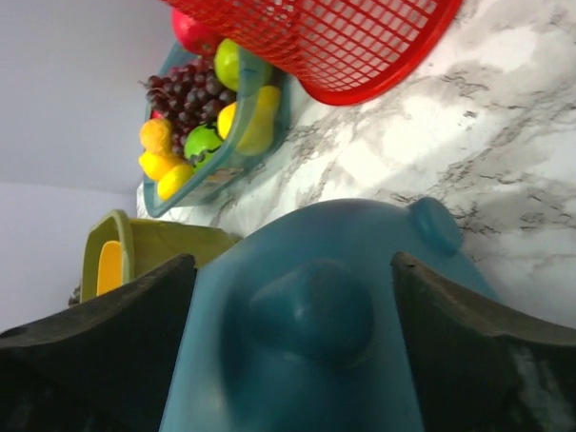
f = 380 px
After a 50 centimeters push forward along its pointing axis, is the end effector still shy of the basket near (349,37)? Return JSON.
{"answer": false}

Camera view: the basket near (349,37) left or right of the gripper? Return JSON.
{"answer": "right"}

